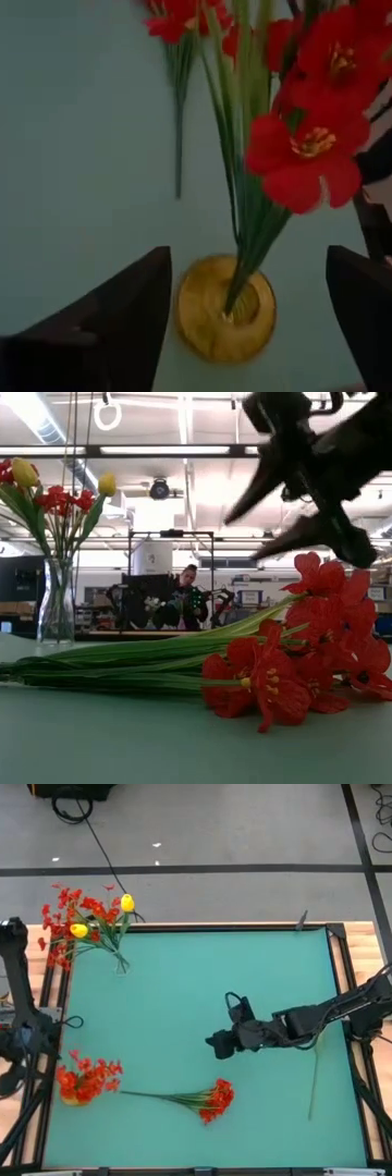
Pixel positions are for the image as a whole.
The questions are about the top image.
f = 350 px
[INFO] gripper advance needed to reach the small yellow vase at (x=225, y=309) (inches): 3.1
